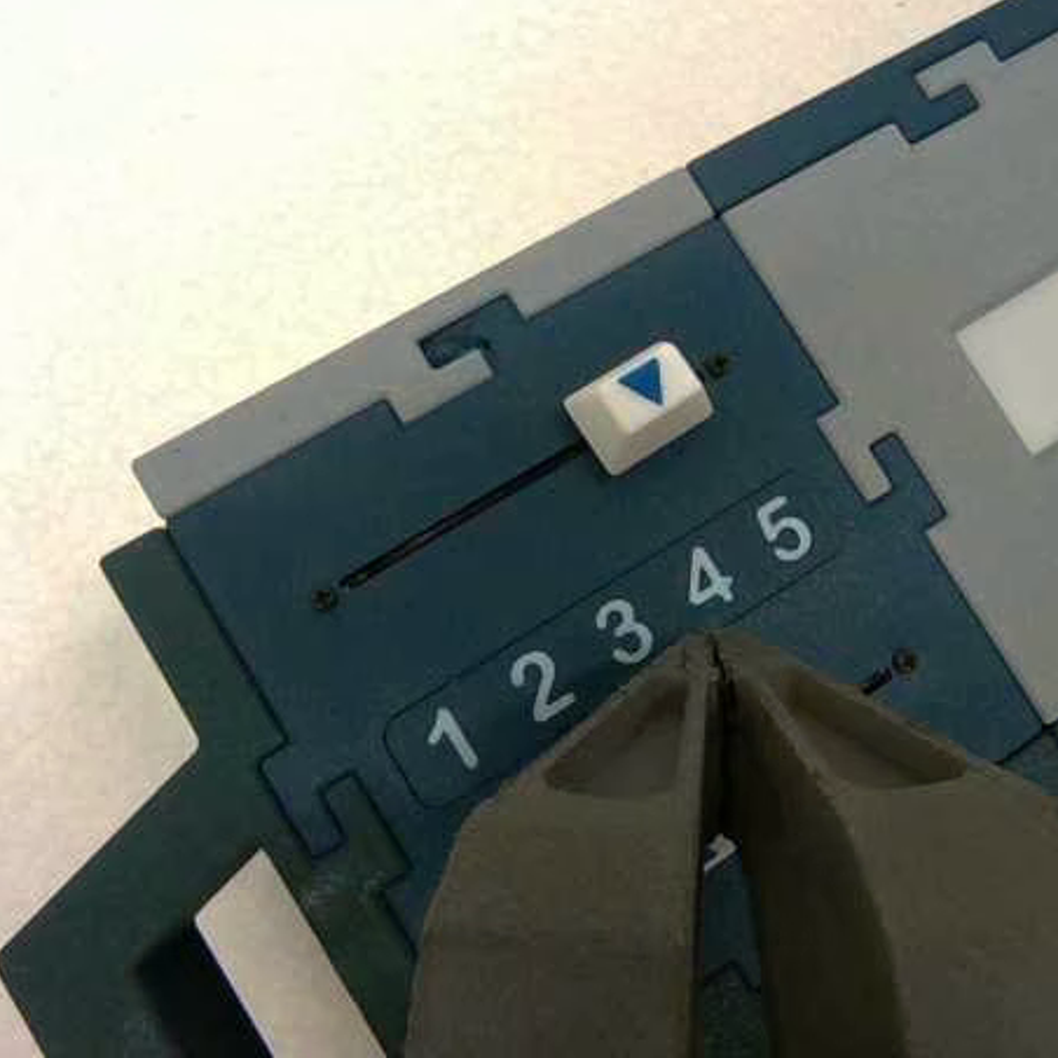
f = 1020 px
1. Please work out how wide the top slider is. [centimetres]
1.9 cm
